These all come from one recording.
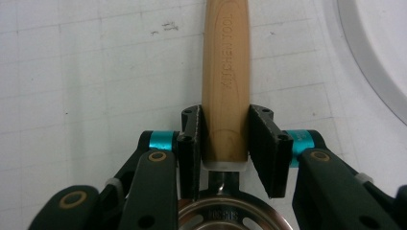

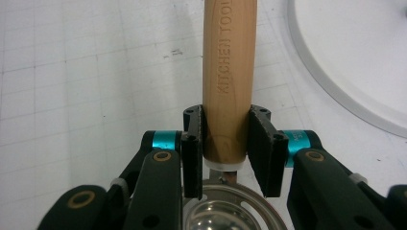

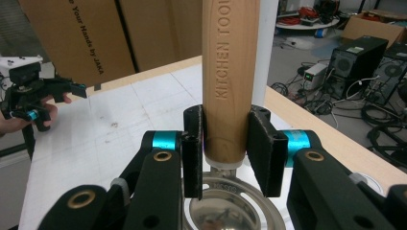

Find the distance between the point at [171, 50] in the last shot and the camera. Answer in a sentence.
The depth of the point at [171, 50] in the last shot is 202.7 cm.

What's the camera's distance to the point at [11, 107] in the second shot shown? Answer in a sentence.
The point at [11, 107] in the second shot shown lies at roughly 15.3 cm from the camera.

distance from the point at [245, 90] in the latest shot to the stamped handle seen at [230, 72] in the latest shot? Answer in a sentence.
The 3D distance between the point at [245, 90] in the latest shot and the stamped handle seen at [230, 72] in the latest shot comes to 1.1 cm.

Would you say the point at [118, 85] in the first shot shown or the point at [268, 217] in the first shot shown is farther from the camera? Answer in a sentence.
Comparing the point at [268, 217] in the first shot shown and the point at [118, 85] in the first shot shown, the more distant object is the point at [118, 85] in the first shot shown.

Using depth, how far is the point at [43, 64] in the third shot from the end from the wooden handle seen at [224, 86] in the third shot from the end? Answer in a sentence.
Taking depth into account, the point at [43, 64] in the third shot from the end and the wooden handle seen at [224, 86] in the third shot from the end are 10.6 cm apart.

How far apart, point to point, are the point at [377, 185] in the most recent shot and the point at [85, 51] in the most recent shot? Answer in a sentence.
Going straight from the point at [377, 185] in the most recent shot to the point at [85, 51] in the most recent shot covers 203.5 cm.

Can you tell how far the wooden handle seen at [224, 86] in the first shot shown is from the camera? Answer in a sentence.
The wooden handle seen at [224, 86] in the first shot shown lies at roughly 8.6 cm from the camera.

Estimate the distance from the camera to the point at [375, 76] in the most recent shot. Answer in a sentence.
The range from the camera to the point at [375, 76] in the most recent shot is 138.8 cm.

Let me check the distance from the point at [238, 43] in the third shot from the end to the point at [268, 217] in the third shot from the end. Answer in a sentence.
The distance separating the point at [238, 43] in the third shot from the end and the point at [268, 217] in the third shot from the end is roughly 7.3 cm.

